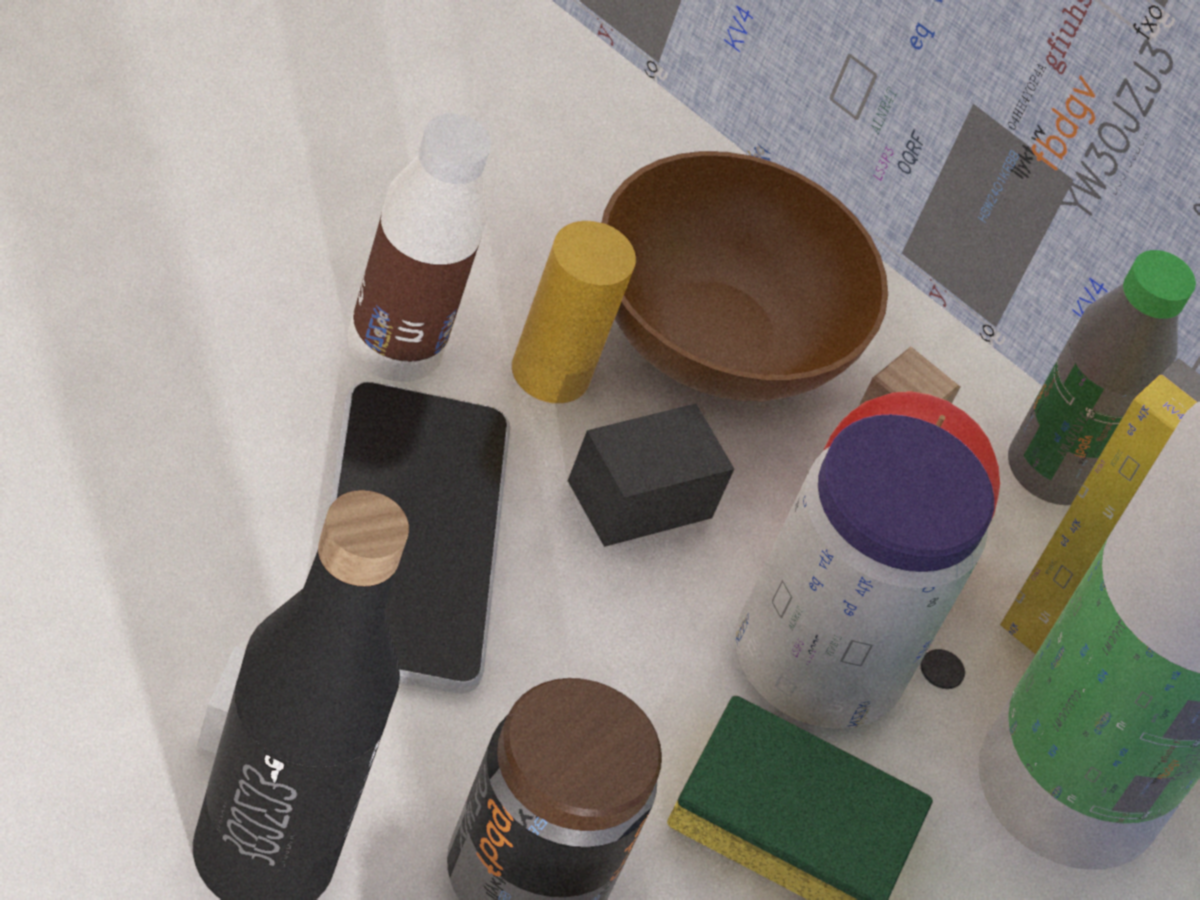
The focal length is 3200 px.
Looking at this photo, what's the depth of the block at pixel <650, 474>?
About 144 centimetres
Report the depth value at the coin at pixel <942, 669>.
About 146 centimetres
Which one is deeper in the image, the sponge at pixel <799, 808> or the bowl at pixel <745, 275>?
The bowl
please estimate depth for pixel <1124, 441>
About 137 centimetres
Estimate the camera's range to pixel <96, 43>.
About 158 centimetres
How far does pixel <866, 700> lie from the point of view of this shot?
About 141 centimetres
How far is pixel <898, 264> from where the picture was taken?
About 200 centimetres
What's the z-distance of pixel <859, 618> from the camera?
About 136 centimetres
